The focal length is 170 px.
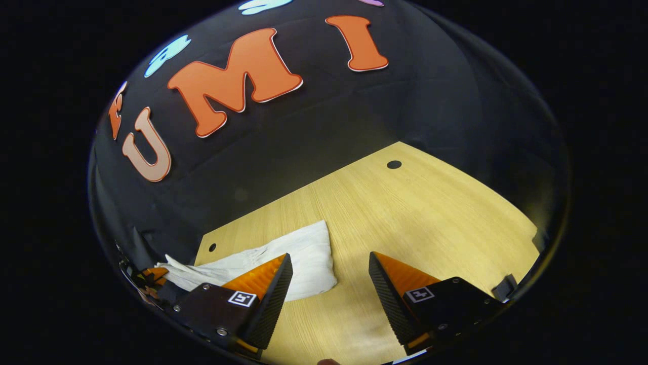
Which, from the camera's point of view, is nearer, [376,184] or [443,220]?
[443,220]

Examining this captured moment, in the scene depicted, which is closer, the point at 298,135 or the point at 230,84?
the point at 230,84

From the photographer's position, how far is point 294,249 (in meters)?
0.374

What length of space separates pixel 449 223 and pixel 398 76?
56.7 cm

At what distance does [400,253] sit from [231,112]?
59.8cm

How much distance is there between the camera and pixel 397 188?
45.4cm

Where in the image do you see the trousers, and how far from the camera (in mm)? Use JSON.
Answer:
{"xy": [304, 253], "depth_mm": 346}

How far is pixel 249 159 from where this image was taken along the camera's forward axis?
0.503 metres

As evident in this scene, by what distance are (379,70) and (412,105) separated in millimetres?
224

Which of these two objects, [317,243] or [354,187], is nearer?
[317,243]

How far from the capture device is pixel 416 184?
43.3cm

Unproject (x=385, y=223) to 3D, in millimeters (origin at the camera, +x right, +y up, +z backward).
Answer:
(152, -105, -380)

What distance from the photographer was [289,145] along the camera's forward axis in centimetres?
51.7

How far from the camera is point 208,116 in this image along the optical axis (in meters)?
0.345

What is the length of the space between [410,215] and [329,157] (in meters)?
0.373

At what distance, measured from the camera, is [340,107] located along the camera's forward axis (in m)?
0.470

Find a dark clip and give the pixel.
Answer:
[506, 286]

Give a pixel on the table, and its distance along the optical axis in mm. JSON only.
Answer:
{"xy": [405, 213], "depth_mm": 376}

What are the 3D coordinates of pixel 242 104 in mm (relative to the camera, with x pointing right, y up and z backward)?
(-234, 264, -361)

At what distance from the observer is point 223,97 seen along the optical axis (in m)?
0.322
